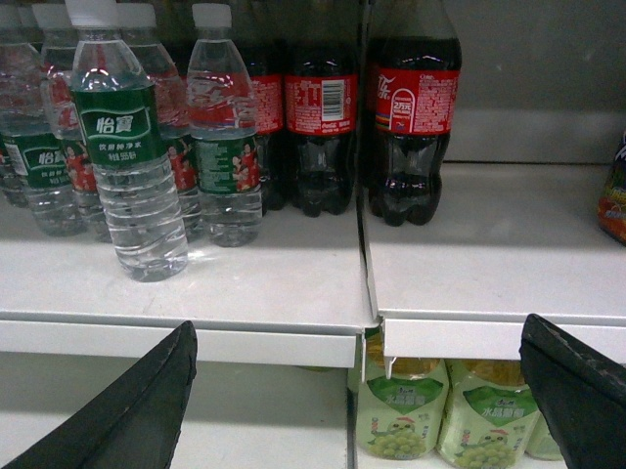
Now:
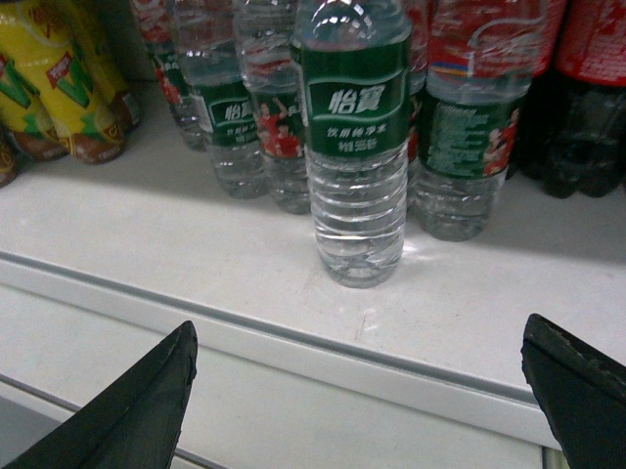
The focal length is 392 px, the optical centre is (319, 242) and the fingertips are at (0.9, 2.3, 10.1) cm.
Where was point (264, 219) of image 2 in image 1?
[79, 248]
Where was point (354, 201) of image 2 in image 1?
[130, 201]
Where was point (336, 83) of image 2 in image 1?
[98, 112]
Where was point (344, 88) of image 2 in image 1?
[104, 116]
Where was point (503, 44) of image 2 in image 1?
[225, 102]
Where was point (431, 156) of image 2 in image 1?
[201, 180]
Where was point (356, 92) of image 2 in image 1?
[113, 119]
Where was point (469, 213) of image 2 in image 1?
[235, 221]
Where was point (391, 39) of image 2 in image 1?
[134, 88]
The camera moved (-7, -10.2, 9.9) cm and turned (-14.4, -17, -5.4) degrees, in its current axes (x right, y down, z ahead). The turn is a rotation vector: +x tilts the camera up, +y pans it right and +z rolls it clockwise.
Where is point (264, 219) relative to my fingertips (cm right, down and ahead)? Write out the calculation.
In image 1: (79, 248)
Lens distortion: small
With the camera's turn undone = (79, 248) rotated by (14.4, 17, 5.4) degrees = (218, 137)
Shift in y = 137 − 219 = -82 px
Pixels from centre = 137 − 242 = -105 px
Depth = (focal length × move down − pixels from centre × move ahead) ÷ shift = (392 × (-10.2) − (-105) × 9.9) ÷ (-82) = (-3998.4 − (-1039.5)) ÷ (-82) = -2958.9 ÷ (-82) = 36.1 cm
Right of the camera = (x − centre x) × depth ÷ focal length = (264 − 319) × 36.1 ÷ 392 = -5.1 cm
Down from the camera = (y − centre y) × depth ÷ focal length = (219 − 242) × 36.1 ÷ 392 = -2.1 cm
Offset = (right, down, depth) − fingertips = (-5.1, -2.1, 36.1) − (0.9, 2.3, 10.1) = (-6.0, -4.4, 26.0) cm
Between the fingers? no
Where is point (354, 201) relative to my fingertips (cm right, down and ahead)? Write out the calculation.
In image 1: (130, 201)
Lens distortion: small
With the camera's turn undone = (130, 201) rotated by (14.4, 17, 5.4) degrees = (261, 92)
Shift in y = 92 − 201 = -109 px
Pixels from centre = 92 − 242 = -150 px
Depth = (focal length × move down − pixels from centre × move ahead) ÷ shift = (392 × (-10.2) − (-150) × 9.9) ÷ (-109) = (-3998.4 − (-1485)) ÷ (-109) = -2513.4 ÷ (-109) = 23.1 cm
Right of the camera = (x − centre x) × depth ÷ focal length = (354 − 319) × 23.1 ÷ 392 = 2.1 cm
Down from the camera = (y − centre y) × depth ÷ focal length = (201 − 242) × 23.1 ÷ 392 = -2.4 cm
Offset = (right, down, depth) − fingertips = (2.1, -2.4, 23.1) − (0.9, 2.3, 10.1) = (1.2, -4.7, 13.0) cm
Between the fingers? no
